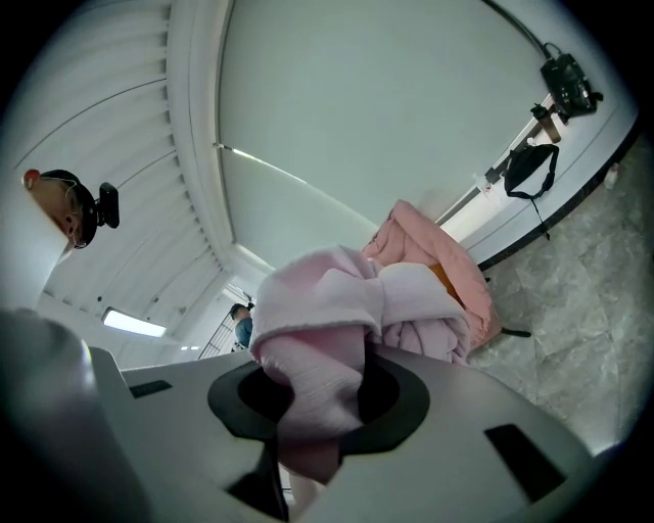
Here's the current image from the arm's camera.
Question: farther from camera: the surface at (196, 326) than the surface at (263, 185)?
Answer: yes

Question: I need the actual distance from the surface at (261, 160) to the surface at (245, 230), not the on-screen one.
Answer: 1.23 metres

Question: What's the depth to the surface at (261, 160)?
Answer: 1.19 metres

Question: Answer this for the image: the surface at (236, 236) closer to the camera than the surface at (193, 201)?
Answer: no

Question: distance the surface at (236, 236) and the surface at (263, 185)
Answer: 1.38 metres

